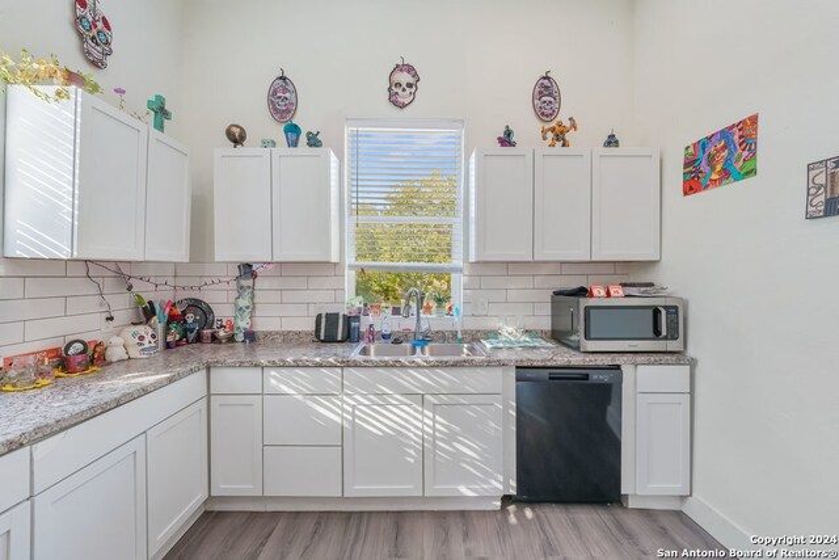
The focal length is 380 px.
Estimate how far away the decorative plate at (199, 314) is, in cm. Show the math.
Opposite edges: (180, 299), (213, 328)
True span ≈ 30.6 cm
Apparent span = √((213 - 180)² + (328 - 299)²) = 44 px
Depth = focal length · true span / apparent span = 380 · 30.6 / 44 = 264.3 cm
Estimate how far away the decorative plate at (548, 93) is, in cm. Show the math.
Opposite edges: (547, 70), (547, 122)
True span ≈ 37.5 cm
Apparent span = 122 - 70 = 52 px
Depth = focal length · true span / apparent span = 380 · 37.5 / 52 = 274.0 cm
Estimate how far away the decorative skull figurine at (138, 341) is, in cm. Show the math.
Opposite edges: (119, 335), (157, 335)
True span ≈ 21.3 cm
Apparent span = 157 - 119 = 38 px
Depth = focal length · true span / apparent span = 380 · 21.3 / 38 = 213.0 cm
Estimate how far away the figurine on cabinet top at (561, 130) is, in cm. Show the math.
Opposite edges: (541, 130), (576, 130)
True span ≈ 23.9 cm
Apparent span = 576 - 541 = 35 px
Depth = focal length · true span / apparent span = 380 · 23.9 / 35 = 259.5 cm
